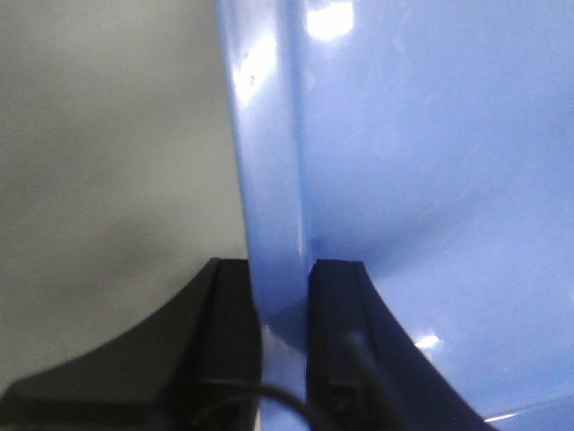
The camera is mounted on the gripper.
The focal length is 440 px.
1. How much farther than the point at (319, 371) is the point at (439, 366) from the camera?
a. 8.1 cm
b. 26.8 cm
c. 14.7 cm
d. 48.9 cm
a
2. Camera distance of the point at (143, 329)?
a. 4.1 cm
b. 30.3 cm
c. 15.5 cm
d. 7.9 cm
d
3. Could you check if the point at (535, 188) is closer to the camera than 9 cm?
a. No
b. Yes
a
4. distance camera the point at (396, 172)
a. 12.1 cm
b. 21.9 cm
a
5. What is the depth value of the point at (360, 400)?
a. 7.0 cm
b. 10.9 cm
a
6. Need depth of the point at (451, 65) from the camera.
a. 5.9 cm
b. 8.3 cm
c. 16.6 cm
d. 11.8 cm
d
7. Tell me how far it is between the point at (143, 329) and the point at (319, 371).
a. 5.5 cm
b. 3.2 cm
b
